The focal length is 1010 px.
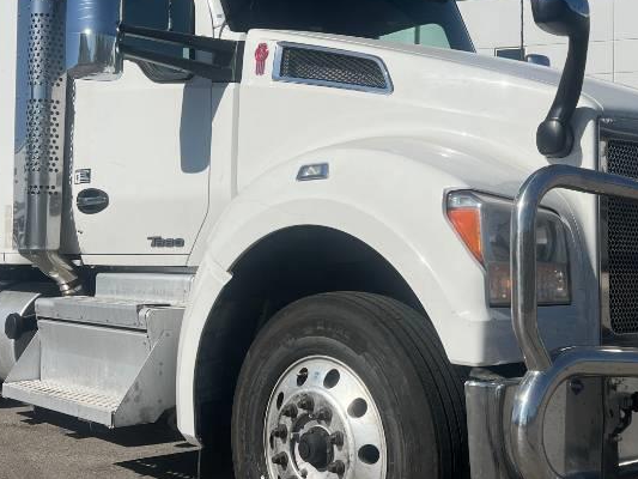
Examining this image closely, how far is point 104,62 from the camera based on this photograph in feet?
13.3

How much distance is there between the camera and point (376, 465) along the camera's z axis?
326 centimetres

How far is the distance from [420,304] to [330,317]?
0.31 metres

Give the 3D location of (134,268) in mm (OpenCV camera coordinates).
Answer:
(-940, 148, 5142)

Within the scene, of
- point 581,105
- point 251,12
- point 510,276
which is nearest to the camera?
point 510,276

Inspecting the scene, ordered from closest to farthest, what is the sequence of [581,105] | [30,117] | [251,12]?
[581,105] → [251,12] → [30,117]

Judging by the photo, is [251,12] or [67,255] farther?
[67,255]

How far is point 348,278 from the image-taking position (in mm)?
3969

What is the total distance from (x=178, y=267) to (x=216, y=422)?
2.96 ft

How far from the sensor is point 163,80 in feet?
15.3

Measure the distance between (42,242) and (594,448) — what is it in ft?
11.1

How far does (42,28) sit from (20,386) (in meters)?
1.92

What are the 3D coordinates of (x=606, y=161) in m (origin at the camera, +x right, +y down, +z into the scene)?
(0.97, -0.26, 3.38)

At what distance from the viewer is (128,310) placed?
4.65 m

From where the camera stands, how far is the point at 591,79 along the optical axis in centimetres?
385

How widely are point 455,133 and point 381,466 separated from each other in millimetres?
1239

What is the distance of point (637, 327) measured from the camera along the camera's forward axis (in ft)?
11.2

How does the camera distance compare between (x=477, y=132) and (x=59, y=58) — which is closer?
(x=477, y=132)

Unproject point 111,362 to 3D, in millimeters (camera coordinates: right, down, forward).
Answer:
(-976, 577, 4763)

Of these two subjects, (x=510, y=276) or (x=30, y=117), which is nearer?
(x=510, y=276)

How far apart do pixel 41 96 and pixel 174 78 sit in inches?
46.7

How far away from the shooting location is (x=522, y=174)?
11.2 feet

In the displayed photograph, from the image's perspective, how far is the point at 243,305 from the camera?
13.5 feet
